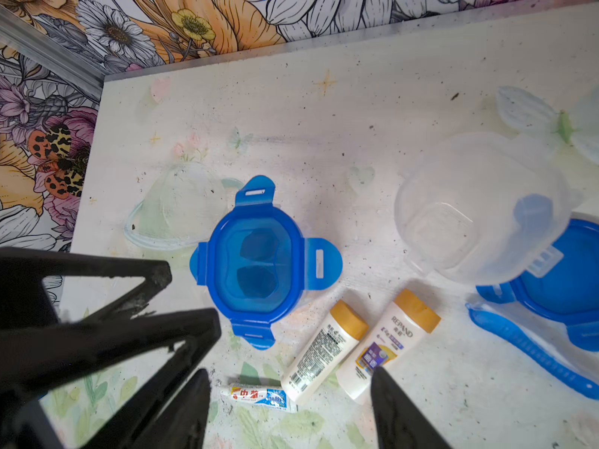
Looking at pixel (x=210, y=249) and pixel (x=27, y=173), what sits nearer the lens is pixel (x=210, y=249).
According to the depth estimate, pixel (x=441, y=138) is 0.291 meters from the camera.
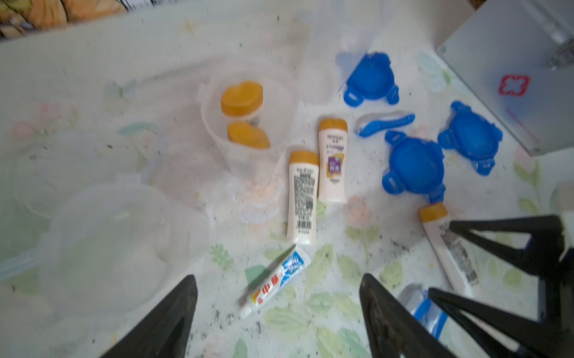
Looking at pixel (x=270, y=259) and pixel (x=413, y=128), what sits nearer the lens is pixel (x=270, y=259).
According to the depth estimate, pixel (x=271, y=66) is 0.340 meters from the camera.
